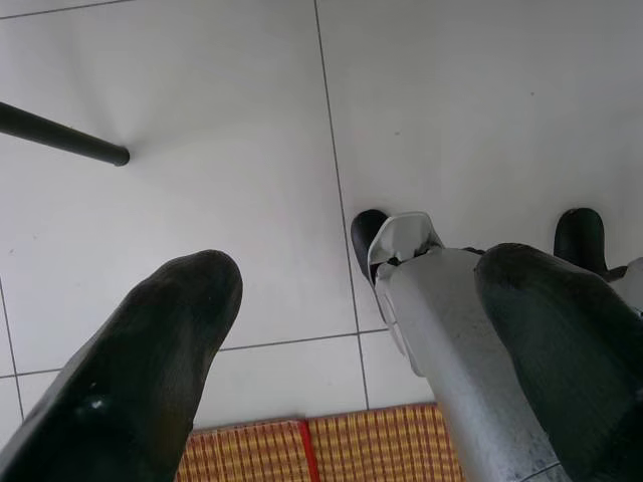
How much further from the lens than the spot at x=615, y=438 is the spot at x=279, y=228?
A) 0.919 m
B) 1.495 m
C) 0.565 m
D) 2.431 m

C)

Does the striped woven mat at pixel x=333, y=446 lie farther from the camera than the spot at x=217, y=273?
A) No
B) Yes

B)

What's the distance from my viewpoint to the spot at x=330, y=343?
A) 0.463 m
B) 0.666 m

B)

distance the spot at x=330, y=343 and the striped woven mat at pixel x=333, y=446
A) 0.176 m
B) 0.082 m

A)

Give me the depth of the spot at x=358, y=186.
A) 0.619 m
B) 1.174 m
C) 0.327 m

A)

I want to know how far the spot at x=371, y=334 is from the camera.
A) 0.975 m
B) 0.663 m
C) 0.451 m
D) 0.307 m

B)

the camera and the spot at x=173, y=202 more than 1 m apart?
A) No
B) Yes

A)

